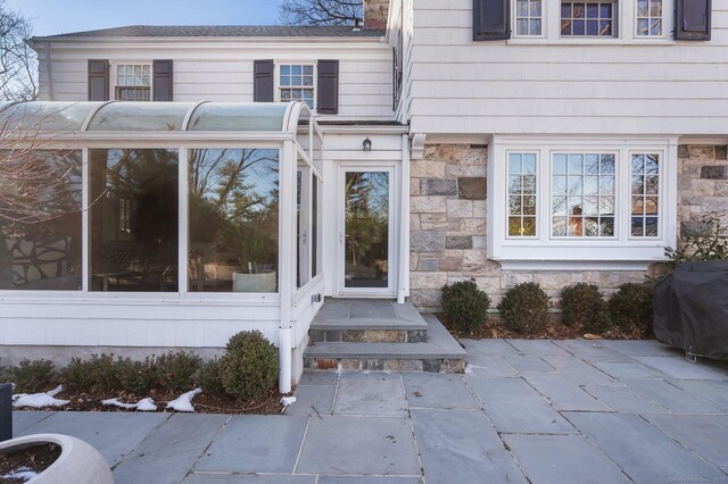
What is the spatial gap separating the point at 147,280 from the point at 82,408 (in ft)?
3.77

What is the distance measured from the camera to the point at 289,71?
7.51 metres

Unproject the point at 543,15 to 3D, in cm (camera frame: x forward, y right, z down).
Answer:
(521, 244, -309)

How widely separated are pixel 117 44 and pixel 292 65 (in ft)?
10.9

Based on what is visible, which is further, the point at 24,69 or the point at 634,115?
the point at 24,69

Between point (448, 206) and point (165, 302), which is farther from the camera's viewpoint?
point (448, 206)

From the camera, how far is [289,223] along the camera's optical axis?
11.6 feet

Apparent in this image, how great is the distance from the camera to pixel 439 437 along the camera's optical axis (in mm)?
2695

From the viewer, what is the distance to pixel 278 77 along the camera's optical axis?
7.47 meters

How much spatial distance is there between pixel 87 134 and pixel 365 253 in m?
3.66

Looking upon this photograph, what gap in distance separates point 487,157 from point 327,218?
8.32 ft

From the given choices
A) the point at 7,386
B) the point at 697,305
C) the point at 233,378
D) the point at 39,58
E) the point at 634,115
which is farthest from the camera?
the point at 39,58

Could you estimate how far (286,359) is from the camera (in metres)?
3.41

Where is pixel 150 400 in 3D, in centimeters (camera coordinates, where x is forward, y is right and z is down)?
(321, -179, 133)

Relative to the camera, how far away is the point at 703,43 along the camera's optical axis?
511 cm

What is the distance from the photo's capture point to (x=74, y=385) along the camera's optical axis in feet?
10.9

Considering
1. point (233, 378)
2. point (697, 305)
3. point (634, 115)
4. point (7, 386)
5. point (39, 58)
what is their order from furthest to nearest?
point (39, 58) → point (634, 115) → point (697, 305) → point (233, 378) → point (7, 386)

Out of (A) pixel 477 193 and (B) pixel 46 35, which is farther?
(B) pixel 46 35

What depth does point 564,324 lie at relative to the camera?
5523 mm

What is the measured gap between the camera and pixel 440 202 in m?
5.71

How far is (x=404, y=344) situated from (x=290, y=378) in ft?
4.51

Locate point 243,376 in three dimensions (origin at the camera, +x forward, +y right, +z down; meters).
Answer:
(3.13, -0.98, 1.10)

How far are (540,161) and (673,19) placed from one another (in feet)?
8.10
